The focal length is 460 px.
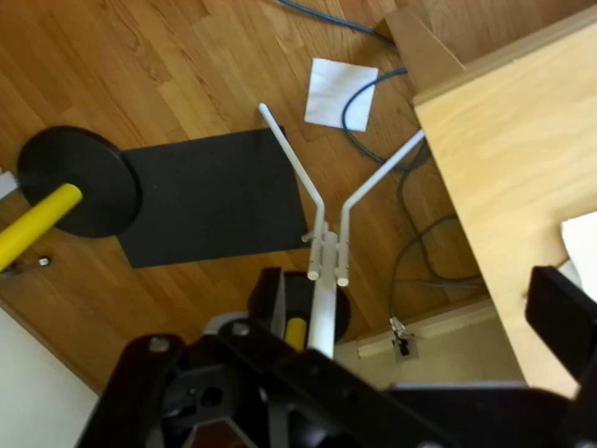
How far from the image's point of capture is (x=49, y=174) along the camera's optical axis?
4.579ft

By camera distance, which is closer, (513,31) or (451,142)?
(451,142)

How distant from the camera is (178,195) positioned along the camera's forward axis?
4.729 feet

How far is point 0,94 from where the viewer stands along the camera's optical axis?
1.321 m

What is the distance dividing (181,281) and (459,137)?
134.1 cm

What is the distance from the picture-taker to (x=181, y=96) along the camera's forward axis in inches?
50.19

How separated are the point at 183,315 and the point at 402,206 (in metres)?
0.896

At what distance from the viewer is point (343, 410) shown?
0.266 feet

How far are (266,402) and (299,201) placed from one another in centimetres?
132.5

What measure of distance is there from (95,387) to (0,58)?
4.395 feet

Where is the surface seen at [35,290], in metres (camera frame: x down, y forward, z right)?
(0.242, 1.702, -0.949)

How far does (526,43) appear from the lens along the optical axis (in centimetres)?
44.0

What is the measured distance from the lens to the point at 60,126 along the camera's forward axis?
1.354m

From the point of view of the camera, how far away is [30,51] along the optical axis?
1.250 m

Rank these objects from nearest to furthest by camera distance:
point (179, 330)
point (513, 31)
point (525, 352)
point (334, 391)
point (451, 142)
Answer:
point (334, 391) → point (451, 142) → point (525, 352) → point (513, 31) → point (179, 330)

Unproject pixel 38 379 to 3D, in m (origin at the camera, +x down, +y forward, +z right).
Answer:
(0.571, 1.729, -0.954)

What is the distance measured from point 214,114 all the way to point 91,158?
38.8cm

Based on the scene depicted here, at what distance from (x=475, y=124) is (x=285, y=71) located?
2.842 feet

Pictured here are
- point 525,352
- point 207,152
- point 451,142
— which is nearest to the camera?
point 451,142

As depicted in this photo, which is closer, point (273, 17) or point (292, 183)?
point (273, 17)

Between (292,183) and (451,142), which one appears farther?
(292,183)

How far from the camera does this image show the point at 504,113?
42.4 centimetres

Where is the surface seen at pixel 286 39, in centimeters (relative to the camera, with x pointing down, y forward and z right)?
(-47.2, 117.2, -3.0)
